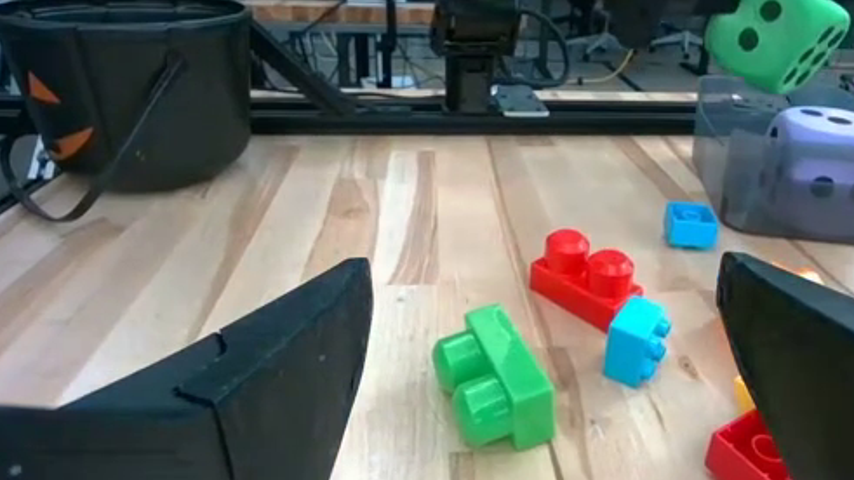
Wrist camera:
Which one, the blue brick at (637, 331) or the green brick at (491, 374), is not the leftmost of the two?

the blue brick

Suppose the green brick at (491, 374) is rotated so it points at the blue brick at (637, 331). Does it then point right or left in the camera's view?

right

